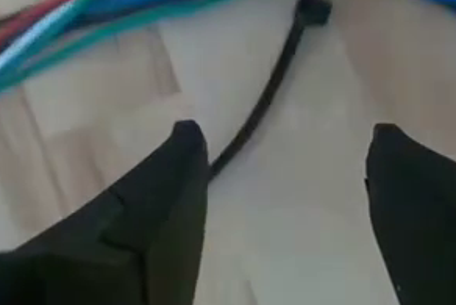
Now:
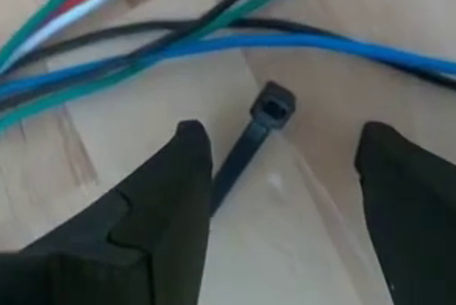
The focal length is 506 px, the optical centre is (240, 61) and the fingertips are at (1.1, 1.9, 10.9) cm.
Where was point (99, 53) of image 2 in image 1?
out of view
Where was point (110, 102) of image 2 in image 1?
[199, 23]
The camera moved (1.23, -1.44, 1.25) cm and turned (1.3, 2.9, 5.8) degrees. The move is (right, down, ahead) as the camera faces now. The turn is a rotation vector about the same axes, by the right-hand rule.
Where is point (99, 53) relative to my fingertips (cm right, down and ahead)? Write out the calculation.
Match in image 1: out of view, so can't triangulate
Estimated depth ≈ 11.7 cm
Right of the camera = (x - centre x) * depth / focal length = (99 - 240) * 11.7 / 506 = -3.3 cm
Down from the camera = (y - centre y) * depth / focal length = (53 - 61) * 11.7 / 506 = -0.2 cm
Offset = (right, down, depth) - fingertips = (-3.3, -0.2, 11.7) - (1.1, 1.9, 10.9) = (-4.4, -2.1, 0.8) cm
Between the fingers? maybe
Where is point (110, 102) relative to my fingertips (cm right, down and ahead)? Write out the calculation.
Match in image 1: (199, 23)
Lens distortion: small
Corrected for the turn = (199, 23) rotated by (-1.3, -2.9, -5.8) degrees = (170, 40)
Parallax in y = 40 - 102 = -62 px
Pixels from centre = 40 - 61 = -21 px
Depth = (focal length * move down - pixels from centre * move ahead) / parallax = (506 * (-1.44) - (-21) * 1.25) / (-62) = (-728.64 - (-26.25)) / (-62) = -702.39 / (-62) = 11.3 cm
Right of the camera = (x - centre x) * depth / focal length = (110 - 240) * 11.3 / 506 = -2.9 cm
Down from the camera = (y - centre y) * depth / focal length = (102 - 61) * 11.3 / 506 = 0.9 cm
Offset = (right, down, depth) - fingertips = (-2.9, 0.9, 11.3) - (1.1, 1.9, 10.9) = (-4.0, -1.0, 0.4) cm
Between the fingers? maybe
